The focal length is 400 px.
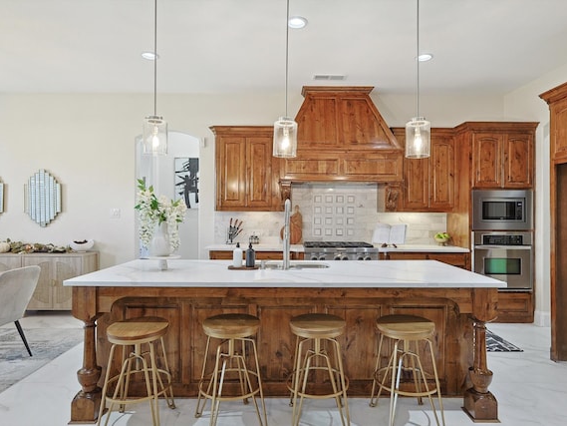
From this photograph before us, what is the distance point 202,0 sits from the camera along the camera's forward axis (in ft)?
9.90

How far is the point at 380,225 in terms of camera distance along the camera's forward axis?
17.4ft

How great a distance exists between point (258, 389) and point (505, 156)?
400cm

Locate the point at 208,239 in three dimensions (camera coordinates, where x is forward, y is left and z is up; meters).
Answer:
(5.32, 0.99, -0.36)

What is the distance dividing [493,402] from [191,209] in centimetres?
522

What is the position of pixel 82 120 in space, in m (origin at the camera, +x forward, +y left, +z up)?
(5.31, 2.67, 1.23)

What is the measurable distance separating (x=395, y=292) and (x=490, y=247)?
292 centimetres

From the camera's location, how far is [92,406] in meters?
2.46

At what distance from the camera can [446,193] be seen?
5.19 meters

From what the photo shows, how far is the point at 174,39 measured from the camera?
367cm

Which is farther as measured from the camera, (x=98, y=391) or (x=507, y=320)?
(x=507, y=320)

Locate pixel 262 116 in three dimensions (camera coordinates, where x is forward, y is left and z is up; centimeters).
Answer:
(533, 28, 129)

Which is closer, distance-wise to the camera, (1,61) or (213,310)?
(213,310)

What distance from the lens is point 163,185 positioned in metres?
6.69

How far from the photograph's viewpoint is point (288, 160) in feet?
16.0

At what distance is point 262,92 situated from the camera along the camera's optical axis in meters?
5.26

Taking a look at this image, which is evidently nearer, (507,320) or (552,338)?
(552,338)

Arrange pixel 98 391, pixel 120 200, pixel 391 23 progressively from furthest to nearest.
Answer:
pixel 120 200 > pixel 391 23 > pixel 98 391

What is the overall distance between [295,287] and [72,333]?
310 centimetres

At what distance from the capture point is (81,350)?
377 centimetres

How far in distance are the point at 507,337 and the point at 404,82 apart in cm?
311

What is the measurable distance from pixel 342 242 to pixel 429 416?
9.12ft

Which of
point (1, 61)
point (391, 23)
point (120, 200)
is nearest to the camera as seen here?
point (391, 23)
